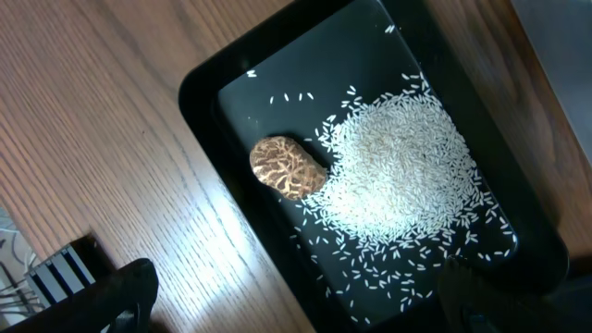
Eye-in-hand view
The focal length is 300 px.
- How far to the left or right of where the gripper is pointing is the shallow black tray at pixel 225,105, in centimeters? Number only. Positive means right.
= -6.3
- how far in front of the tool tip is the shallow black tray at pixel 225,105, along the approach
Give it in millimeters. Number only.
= 185
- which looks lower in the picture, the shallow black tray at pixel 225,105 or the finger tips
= the finger tips
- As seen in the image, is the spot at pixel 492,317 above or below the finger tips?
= below
